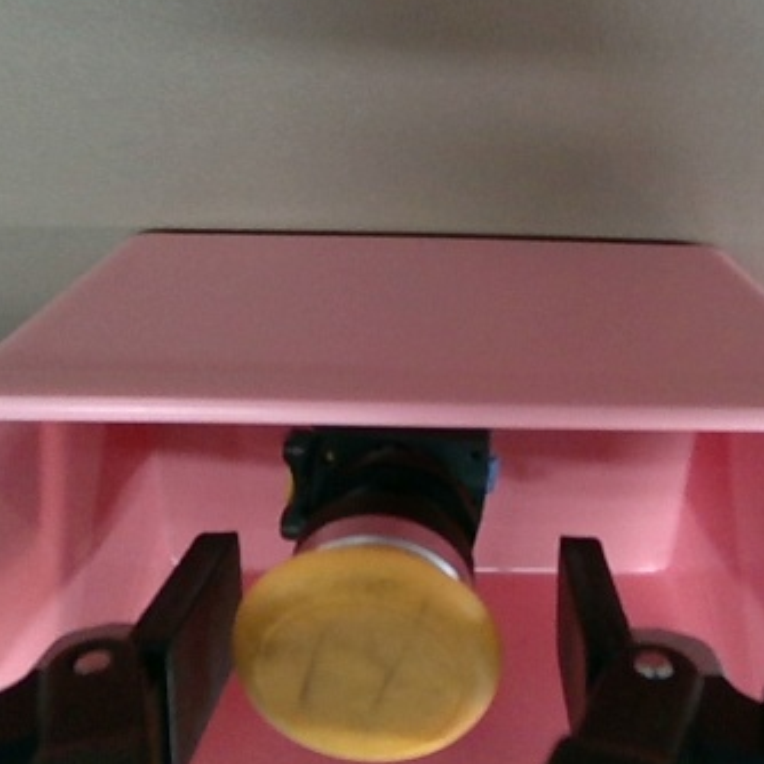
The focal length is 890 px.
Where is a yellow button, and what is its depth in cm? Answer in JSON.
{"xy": [369, 655], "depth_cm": 12.1}
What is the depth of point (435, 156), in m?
0.177
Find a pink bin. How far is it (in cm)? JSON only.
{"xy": [673, 426], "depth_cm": 12.3}
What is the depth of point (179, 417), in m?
0.119
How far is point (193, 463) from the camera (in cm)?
20.5
